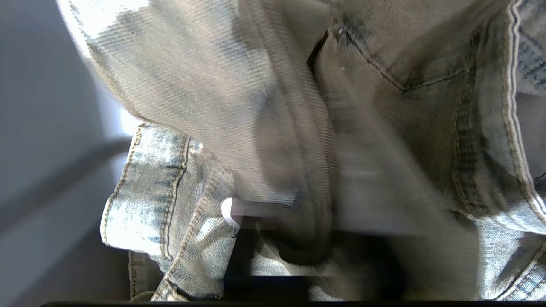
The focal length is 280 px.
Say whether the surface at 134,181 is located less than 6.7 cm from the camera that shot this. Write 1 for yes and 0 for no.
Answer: 0
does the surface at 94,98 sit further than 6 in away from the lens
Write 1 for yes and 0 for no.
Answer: 1
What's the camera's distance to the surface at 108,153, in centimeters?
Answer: Estimated at 20.9 cm.
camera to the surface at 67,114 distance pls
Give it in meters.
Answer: I'd say 0.198 m.
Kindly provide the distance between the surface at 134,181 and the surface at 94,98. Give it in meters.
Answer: It comes to 0.098 m.
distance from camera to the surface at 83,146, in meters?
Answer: Roughly 0.204 m.
